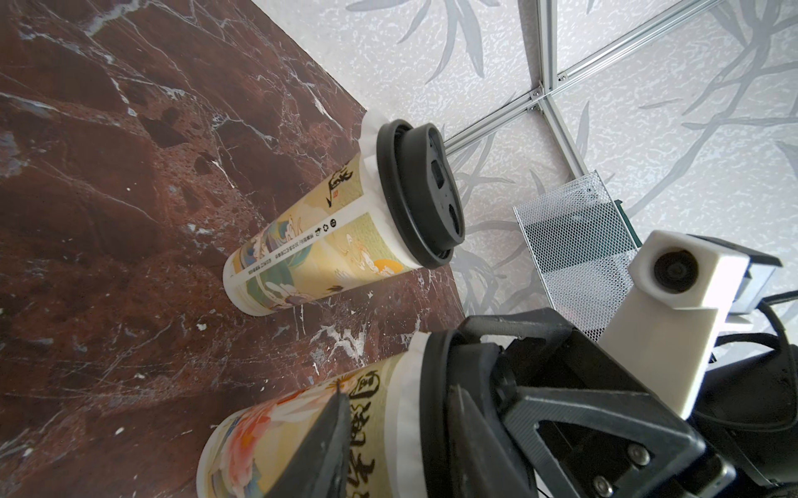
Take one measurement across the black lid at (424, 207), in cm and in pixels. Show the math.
True size ≈ 8.6 cm
Edges: (399, 120), (442, 265)
Size in pixels = sqrt((442 - 399)^2 + (265 - 120)^2) = 151 px
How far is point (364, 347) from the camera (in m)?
0.35
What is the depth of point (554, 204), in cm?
62.1
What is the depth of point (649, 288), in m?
0.15
